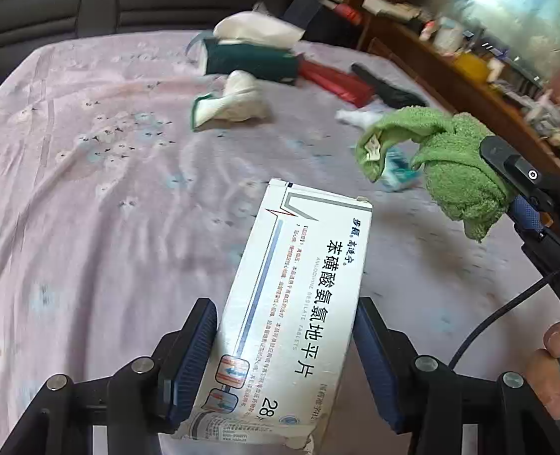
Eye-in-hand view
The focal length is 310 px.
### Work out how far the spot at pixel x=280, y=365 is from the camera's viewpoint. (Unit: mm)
about 99mm

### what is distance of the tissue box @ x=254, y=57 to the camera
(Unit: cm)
about 40cm

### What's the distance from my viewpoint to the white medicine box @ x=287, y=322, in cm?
about 11cm

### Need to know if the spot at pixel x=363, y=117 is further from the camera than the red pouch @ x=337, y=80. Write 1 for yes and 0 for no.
0

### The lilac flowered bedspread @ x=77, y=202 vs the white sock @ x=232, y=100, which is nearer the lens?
the lilac flowered bedspread

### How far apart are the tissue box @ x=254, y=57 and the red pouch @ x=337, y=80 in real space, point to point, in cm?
about 16cm

